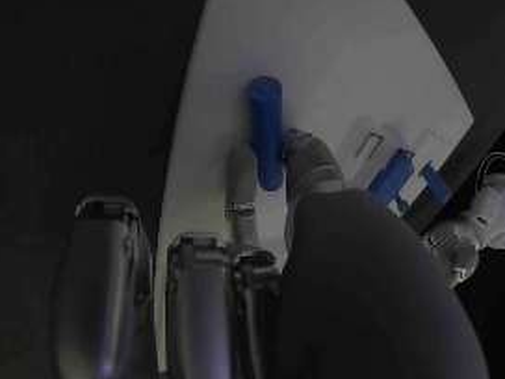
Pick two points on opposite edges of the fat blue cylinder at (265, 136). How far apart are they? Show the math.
True size ≈ 5.6 cm
Endpoints: (264, 76), (266, 190)
Apparent size = sqrt((266 - 264)^2 + (190 - 76)^2) = 114 px
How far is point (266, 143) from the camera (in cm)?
12.1
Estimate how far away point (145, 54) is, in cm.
7.5
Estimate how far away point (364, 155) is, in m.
0.177
